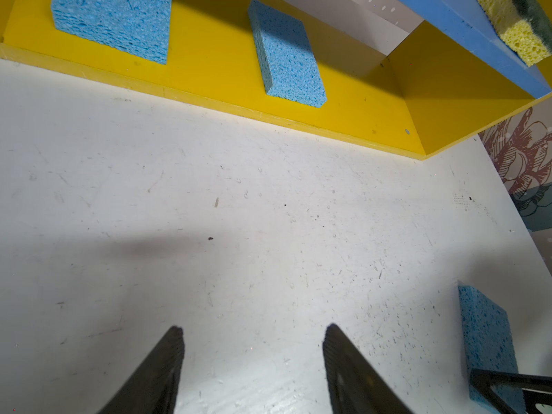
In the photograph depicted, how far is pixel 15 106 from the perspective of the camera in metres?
0.133

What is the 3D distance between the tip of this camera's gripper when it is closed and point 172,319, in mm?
78

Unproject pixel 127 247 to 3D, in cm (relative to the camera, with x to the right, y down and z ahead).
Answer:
(-9.8, 2.5, 14.3)

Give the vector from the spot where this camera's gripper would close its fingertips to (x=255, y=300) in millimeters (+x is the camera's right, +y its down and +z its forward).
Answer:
(-6, 18, 84)

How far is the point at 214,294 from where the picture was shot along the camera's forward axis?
0.539ft

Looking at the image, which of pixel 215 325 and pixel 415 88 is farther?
pixel 415 88

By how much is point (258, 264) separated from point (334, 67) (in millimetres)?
287

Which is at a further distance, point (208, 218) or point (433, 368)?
point (433, 368)

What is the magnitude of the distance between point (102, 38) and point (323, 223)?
23.8 cm

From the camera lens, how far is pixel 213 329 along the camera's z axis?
0.514ft

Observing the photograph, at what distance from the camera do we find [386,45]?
0.504 meters

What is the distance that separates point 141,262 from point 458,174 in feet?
1.749

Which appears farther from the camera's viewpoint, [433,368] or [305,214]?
[433,368]

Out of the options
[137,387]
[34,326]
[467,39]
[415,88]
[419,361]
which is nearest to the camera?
[137,387]

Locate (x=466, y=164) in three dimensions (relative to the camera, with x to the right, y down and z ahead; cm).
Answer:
(37.2, -8.0, 50.0)

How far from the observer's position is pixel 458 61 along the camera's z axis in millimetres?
358

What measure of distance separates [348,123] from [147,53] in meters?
0.237

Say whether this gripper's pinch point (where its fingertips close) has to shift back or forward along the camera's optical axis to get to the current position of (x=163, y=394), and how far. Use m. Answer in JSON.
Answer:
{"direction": "back", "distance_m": 0.021}

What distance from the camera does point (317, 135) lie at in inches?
11.22

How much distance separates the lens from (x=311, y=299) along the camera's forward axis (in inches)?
8.12

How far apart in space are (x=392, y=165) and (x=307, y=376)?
0.284 meters

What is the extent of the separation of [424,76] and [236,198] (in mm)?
385

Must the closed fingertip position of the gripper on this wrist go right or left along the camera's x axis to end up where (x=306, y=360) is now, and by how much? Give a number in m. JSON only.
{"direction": "right", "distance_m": 0.033}

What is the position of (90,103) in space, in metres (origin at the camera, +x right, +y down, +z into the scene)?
(-0.138, -0.072, 0.158)

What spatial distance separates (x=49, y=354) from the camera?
0.362ft

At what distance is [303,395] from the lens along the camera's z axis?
17.6 cm

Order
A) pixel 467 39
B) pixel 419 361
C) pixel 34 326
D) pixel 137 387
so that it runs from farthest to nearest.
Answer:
pixel 419 361, pixel 467 39, pixel 34 326, pixel 137 387
